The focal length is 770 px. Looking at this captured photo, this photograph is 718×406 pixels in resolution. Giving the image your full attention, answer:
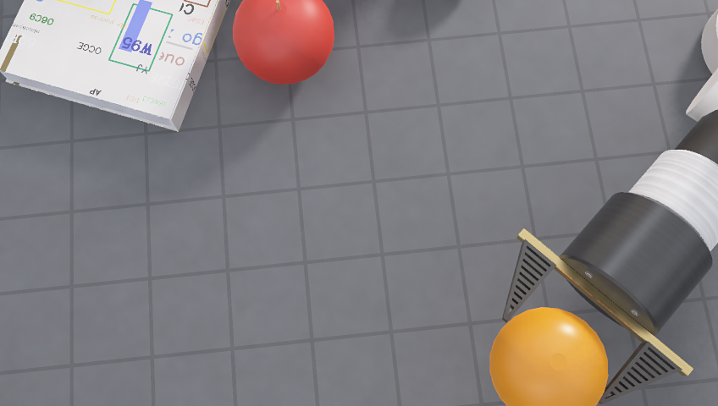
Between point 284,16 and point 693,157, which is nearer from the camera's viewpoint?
point 693,157

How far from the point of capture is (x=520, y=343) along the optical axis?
0.440 m

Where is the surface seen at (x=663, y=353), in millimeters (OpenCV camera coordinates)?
(181, 90, 457)

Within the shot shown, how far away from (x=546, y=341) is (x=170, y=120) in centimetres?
32.3

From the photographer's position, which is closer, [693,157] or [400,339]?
[693,157]

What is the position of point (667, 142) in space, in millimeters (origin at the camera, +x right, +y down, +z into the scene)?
(242, -47, 602)

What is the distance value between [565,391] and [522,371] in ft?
0.082

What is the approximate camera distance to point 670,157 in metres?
0.480

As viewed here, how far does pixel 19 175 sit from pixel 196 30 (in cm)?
17.7

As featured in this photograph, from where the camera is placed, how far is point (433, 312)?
564mm

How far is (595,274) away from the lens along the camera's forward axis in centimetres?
45.5

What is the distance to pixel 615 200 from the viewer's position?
0.476 m

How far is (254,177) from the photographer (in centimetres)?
59.4

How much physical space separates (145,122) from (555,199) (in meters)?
0.326

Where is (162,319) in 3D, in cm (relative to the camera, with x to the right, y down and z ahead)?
(-14.4, 8.5, 56.4)

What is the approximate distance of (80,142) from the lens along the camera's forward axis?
603 millimetres

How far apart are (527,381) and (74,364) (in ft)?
1.063

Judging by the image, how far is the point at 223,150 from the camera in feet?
1.971

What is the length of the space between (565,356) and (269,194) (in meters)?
0.261

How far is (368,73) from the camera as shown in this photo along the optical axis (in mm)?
619

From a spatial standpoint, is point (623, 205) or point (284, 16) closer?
point (623, 205)
